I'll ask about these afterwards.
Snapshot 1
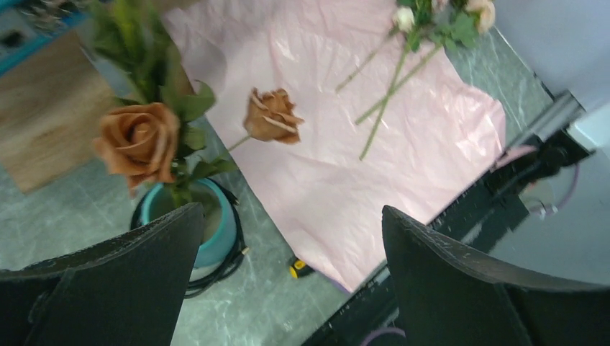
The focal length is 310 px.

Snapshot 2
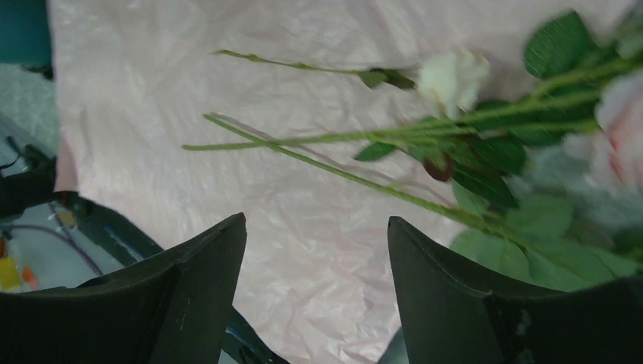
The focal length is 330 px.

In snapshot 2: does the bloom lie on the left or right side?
right
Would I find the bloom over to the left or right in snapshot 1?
right
